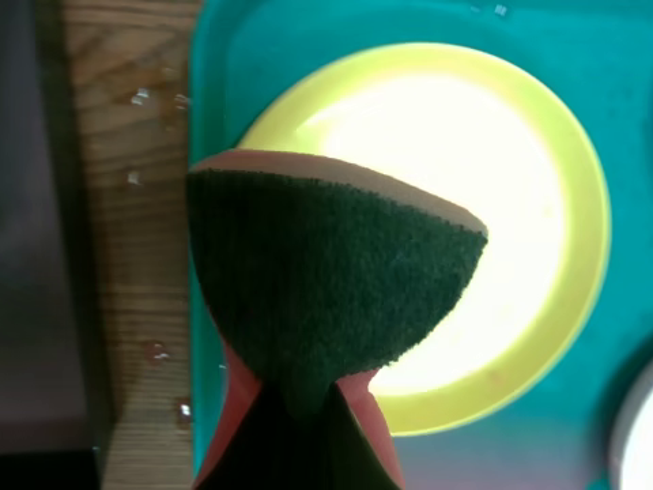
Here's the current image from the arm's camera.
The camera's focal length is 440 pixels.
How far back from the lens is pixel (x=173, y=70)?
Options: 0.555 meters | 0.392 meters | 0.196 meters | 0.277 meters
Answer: 0.196 meters
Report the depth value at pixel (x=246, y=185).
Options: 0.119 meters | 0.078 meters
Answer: 0.078 meters
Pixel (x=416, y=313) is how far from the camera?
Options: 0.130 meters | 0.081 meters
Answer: 0.081 meters
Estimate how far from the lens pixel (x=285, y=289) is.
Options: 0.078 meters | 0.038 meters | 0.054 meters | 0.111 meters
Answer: 0.078 meters
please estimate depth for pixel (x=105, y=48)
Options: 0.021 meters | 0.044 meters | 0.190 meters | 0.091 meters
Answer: 0.190 meters
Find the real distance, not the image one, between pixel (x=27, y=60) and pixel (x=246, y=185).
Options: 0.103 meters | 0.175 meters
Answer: 0.175 meters
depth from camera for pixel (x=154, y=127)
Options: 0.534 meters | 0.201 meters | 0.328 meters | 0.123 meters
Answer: 0.201 meters
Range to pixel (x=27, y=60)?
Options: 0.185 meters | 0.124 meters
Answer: 0.185 meters
